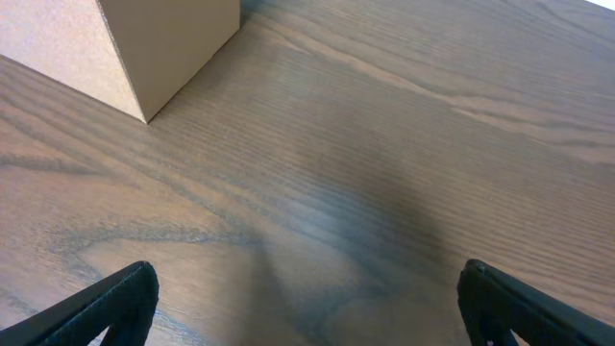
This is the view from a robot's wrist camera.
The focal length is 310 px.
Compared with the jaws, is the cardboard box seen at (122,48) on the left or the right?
left
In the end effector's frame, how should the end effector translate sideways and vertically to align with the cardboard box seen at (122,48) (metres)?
0.10 left; 0.06 up
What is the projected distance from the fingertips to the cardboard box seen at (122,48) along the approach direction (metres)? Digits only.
0.11
